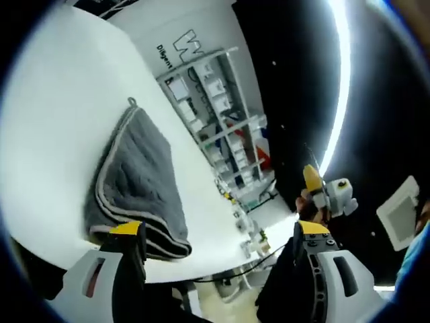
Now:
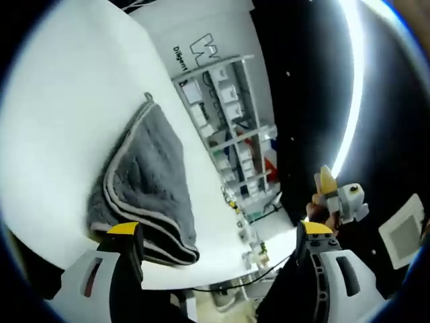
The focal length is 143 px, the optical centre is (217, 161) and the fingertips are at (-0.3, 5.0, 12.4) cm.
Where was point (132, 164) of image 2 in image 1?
[119, 171]
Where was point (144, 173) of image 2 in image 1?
[130, 178]
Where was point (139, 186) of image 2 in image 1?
[127, 190]
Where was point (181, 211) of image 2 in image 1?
[169, 209]
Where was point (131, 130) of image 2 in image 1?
[115, 139]
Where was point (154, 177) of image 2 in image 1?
[141, 181]
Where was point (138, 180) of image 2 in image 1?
[125, 185]
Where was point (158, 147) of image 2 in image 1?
[143, 152]
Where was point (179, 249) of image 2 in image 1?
[171, 244]
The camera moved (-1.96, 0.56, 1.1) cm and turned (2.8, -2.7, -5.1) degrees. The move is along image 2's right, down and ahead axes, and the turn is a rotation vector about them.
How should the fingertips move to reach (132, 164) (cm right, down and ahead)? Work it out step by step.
Match in image 1: (119, 171)
Lens distortion: too large to triangulate
Depth ≈ 13.4 cm
Right of the camera ≈ -9.1 cm
Down from the camera ≈ 0.3 cm
Offset = (right, down, depth) - fingertips = (-9.1, 0.3, 13.4) - (-0.3, 5.0, 12.4) = (-8.8, -4.7, 1.0) cm
Between the fingers? no
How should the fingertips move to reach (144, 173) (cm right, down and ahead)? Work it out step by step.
Match in image 1: (130, 178)
Lens distortion: too large to triangulate
Depth ≈ 14.4 cm
Right of the camera ≈ -8.2 cm
Down from the camera ≈ 1.4 cm
Offset = (right, down, depth) - fingertips = (-8.2, 1.4, 14.4) - (-0.3, 5.0, 12.4) = (-7.9, -3.6, 2.0) cm
Between the fingers? no
